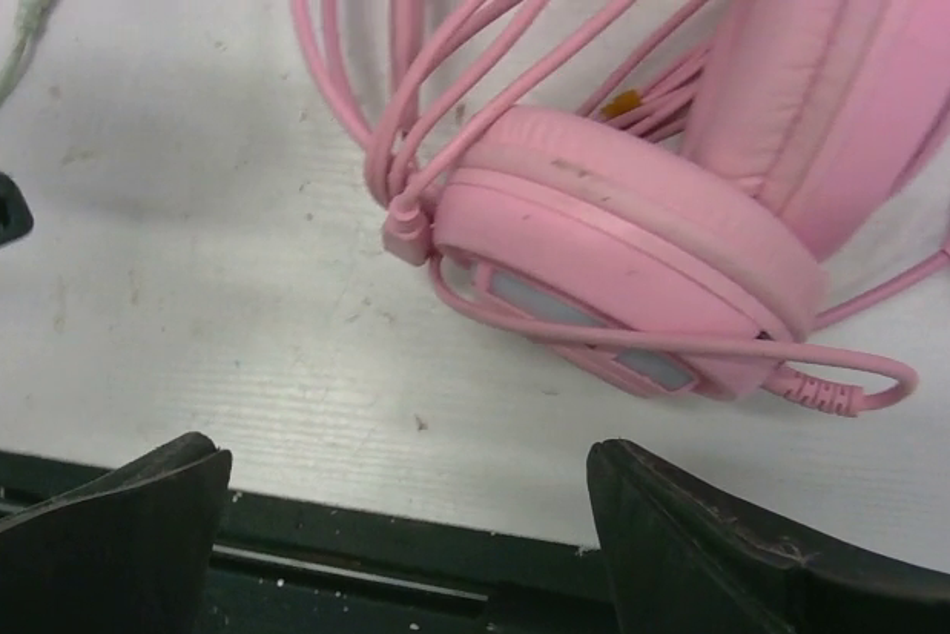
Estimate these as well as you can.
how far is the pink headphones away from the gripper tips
About 67 millimeters.
